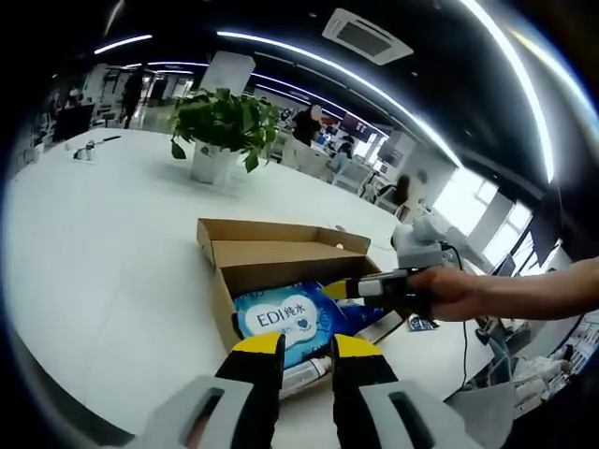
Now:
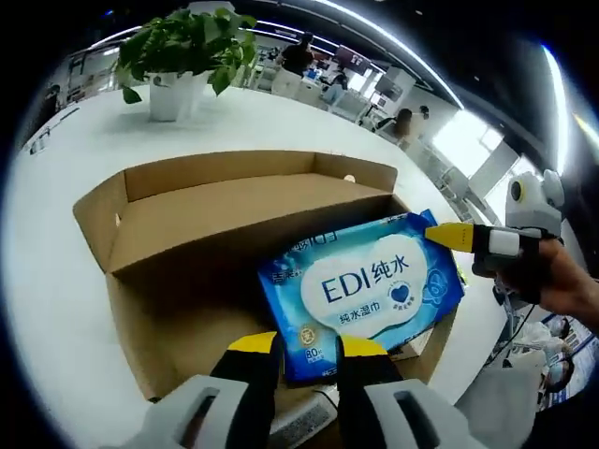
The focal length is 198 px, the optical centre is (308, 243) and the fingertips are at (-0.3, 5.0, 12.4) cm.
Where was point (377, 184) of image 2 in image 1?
[357, 250]
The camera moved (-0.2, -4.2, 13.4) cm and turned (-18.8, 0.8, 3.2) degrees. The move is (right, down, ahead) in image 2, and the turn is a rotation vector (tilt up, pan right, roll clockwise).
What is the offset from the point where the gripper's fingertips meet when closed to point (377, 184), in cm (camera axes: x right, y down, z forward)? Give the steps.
Match in image 1: (357, 250)
Lens distortion: too large to triangulate
Depth ~ 25.7 cm
Right of the camera ~ 9.7 cm
Down from the camera ~ -8.2 cm
Offset = (right, down, depth) - fingertips = (9.7, -8.2, 25.7) - (-0.3, 5.0, 12.4) = (10.0, -13.2, 13.3) cm
Between the fingers? no
